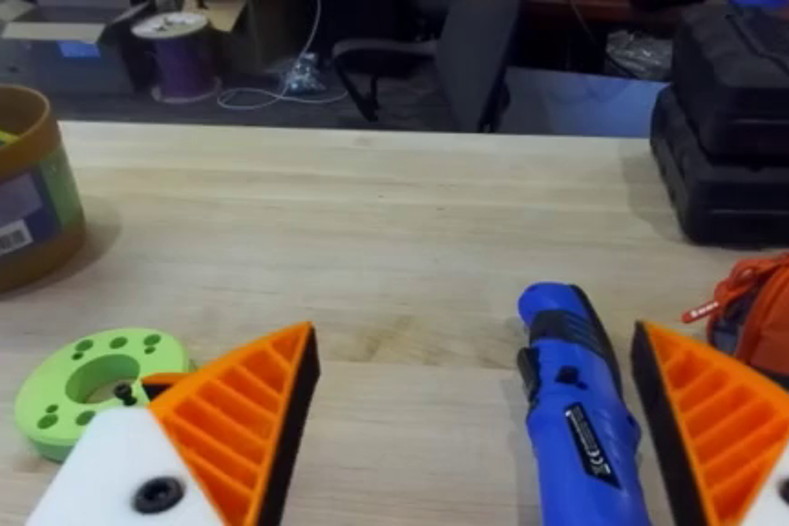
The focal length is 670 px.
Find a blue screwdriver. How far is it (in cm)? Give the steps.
Position in the image: (581, 426)
Endpoints: (539, 477), (634, 461)
Apparent size = √((634 − 539)² + (477 − 461)²) = 96 px
Real size ≈ 4.4 cm
Distance from the camera = focal length × real size ÷ apparent size = 670 × 4.4 ÷ 96 = 30.7 cm
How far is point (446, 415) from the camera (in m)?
0.372
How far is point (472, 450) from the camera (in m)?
0.355
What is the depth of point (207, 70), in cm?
294.1
